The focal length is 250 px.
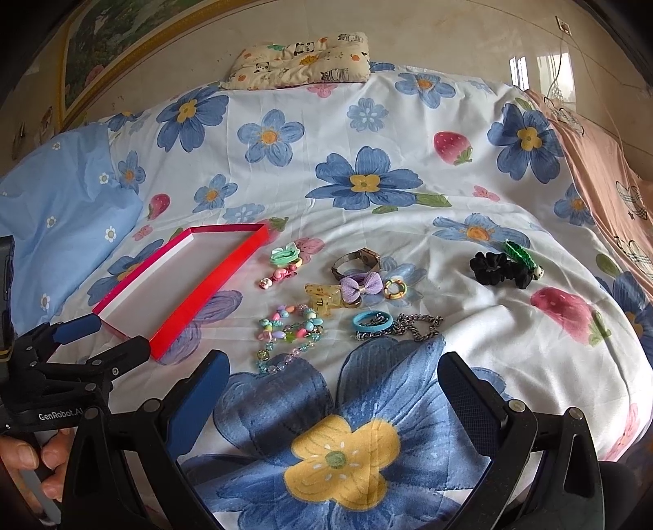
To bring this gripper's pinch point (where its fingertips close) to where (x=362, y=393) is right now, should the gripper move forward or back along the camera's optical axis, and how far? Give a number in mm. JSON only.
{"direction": "forward", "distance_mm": 29}

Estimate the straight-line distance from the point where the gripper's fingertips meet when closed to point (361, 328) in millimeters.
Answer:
108

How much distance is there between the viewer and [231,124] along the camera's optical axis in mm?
566

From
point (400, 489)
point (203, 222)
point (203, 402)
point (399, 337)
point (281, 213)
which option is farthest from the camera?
point (203, 222)

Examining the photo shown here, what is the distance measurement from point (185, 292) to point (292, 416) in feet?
0.866

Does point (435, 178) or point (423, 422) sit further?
point (435, 178)

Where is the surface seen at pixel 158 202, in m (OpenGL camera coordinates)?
(-0.582, 0.261, -0.674)

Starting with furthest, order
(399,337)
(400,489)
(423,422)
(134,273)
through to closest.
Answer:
(134,273)
(399,337)
(423,422)
(400,489)

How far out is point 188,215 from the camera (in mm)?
619

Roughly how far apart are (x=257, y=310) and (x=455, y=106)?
0.736 metres

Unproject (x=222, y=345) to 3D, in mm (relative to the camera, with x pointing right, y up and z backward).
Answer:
(-116, -71, -243)

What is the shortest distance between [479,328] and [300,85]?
0.749 m

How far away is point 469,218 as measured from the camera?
1.358ft

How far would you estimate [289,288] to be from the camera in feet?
1.056

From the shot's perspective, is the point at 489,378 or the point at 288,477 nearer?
the point at 288,477

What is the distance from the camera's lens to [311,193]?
1.982 ft

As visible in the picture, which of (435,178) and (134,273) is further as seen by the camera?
(435,178)

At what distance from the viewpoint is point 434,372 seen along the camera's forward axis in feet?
0.563

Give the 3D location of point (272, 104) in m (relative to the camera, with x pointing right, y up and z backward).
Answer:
(-0.160, 0.483, -0.557)

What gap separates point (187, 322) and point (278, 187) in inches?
18.68

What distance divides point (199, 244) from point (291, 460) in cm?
45.5

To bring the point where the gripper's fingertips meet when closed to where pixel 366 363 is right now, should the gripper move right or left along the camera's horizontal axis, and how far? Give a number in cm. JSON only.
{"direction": "right", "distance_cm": 2.9}

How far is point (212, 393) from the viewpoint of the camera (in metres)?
0.088

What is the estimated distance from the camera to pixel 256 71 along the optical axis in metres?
0.541

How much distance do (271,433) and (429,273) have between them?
0.252 meters

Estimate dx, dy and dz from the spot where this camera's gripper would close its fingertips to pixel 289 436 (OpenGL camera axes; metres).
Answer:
(-0.031, -0.077, -0.025)

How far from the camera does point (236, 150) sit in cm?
60.1
